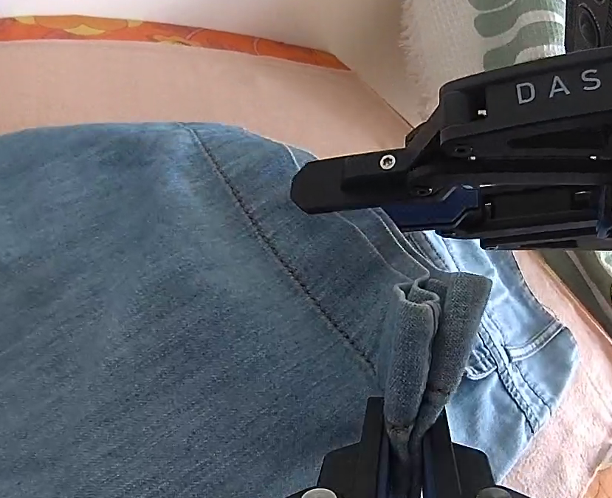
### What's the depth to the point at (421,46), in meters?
Somewhere near 0.571 m.

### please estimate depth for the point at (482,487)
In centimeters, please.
About 7.6 cm from the camera.

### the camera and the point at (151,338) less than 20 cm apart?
yes

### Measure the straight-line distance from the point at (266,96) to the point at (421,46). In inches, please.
I'd say 9.9 in.

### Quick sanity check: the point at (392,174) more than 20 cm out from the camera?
no

